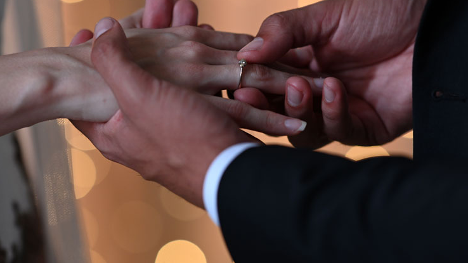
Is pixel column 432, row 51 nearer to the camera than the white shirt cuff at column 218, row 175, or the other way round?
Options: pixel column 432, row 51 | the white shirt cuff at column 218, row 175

the white shirt cuff at column 218, row 175

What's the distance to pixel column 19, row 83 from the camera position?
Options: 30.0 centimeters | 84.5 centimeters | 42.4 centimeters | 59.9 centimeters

84.5 centimeters

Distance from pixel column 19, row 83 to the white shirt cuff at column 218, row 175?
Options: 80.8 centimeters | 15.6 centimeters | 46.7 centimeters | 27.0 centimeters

27.0 centimeters

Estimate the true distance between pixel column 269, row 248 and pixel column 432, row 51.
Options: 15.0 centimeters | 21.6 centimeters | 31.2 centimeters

31.2 centimeters

